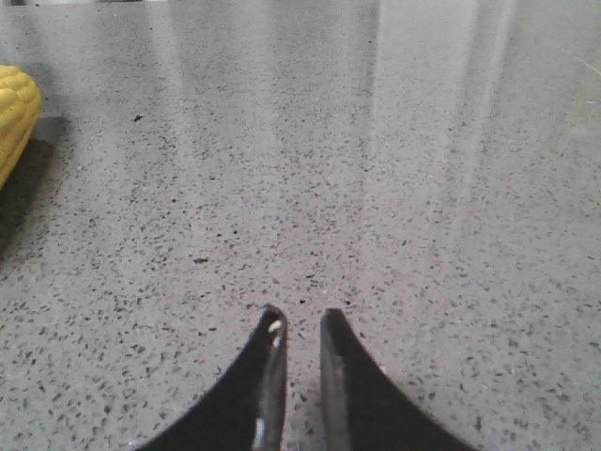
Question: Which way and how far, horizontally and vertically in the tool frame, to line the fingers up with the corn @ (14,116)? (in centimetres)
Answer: left by 14.8 cm / up by 3.5 cm

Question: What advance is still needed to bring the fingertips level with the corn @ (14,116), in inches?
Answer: approximately 5.7 in

